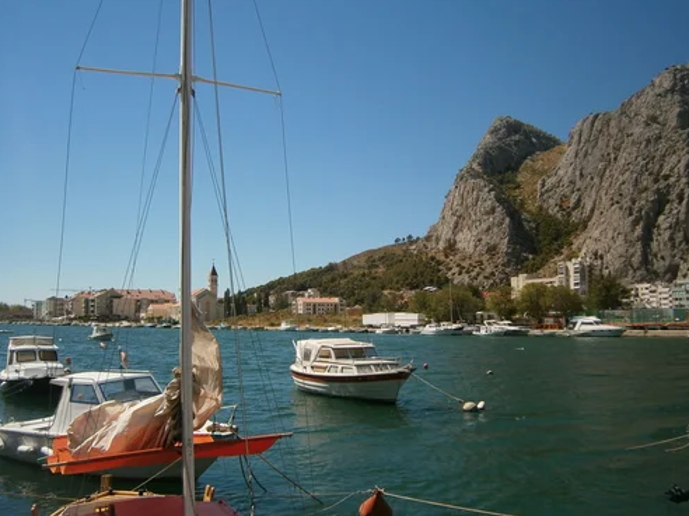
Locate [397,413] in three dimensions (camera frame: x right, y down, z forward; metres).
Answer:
(2.85, 8.45, 33.74)

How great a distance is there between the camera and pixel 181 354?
8104mm

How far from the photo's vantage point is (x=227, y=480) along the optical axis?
20291mm

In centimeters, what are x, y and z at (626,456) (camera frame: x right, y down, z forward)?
(1028, 725, 2259)

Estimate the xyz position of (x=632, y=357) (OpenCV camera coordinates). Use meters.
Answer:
(31.56, 10.94, 67.96)

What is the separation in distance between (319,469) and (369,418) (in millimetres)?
10585

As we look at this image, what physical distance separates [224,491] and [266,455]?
16.7 feet

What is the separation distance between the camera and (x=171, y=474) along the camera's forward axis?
1776 centimetres

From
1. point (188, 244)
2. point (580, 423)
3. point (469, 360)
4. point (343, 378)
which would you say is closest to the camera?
point (188, 244)

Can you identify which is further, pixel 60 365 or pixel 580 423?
pixel 60 365

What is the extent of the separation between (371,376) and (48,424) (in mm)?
18045

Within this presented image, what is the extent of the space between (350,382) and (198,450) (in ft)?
88.3

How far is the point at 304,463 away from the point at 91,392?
7828 mm

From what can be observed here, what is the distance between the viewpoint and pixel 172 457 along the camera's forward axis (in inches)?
382

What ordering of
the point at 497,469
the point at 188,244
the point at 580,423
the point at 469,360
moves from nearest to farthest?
1. the point at 188,244
2. the point at 497,469
3. the point at 580,423
4. the point at 469,360

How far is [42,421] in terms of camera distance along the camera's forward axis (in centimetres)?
2291

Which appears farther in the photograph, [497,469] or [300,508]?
[497,469]

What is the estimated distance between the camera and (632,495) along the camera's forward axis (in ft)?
58.4

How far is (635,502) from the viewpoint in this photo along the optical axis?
56.3 feet

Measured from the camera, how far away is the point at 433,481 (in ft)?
65.2

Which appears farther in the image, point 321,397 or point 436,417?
point 321,397

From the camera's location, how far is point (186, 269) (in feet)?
26.8

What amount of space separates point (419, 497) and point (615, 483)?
20.5 feet
